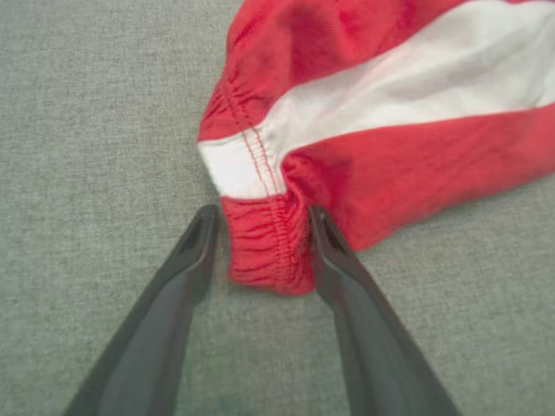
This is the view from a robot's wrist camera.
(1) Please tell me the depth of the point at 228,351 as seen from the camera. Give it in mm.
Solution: approx. 90 mm
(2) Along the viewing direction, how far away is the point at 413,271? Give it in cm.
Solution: approx. 10.9 cm
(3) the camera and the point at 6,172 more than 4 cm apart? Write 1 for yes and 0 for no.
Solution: 1
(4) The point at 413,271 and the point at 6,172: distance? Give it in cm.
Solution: approx. 14.9 cm
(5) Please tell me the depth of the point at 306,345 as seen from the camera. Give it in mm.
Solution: approx. 94 mm
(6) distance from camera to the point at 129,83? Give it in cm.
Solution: approx. 12.0 cm
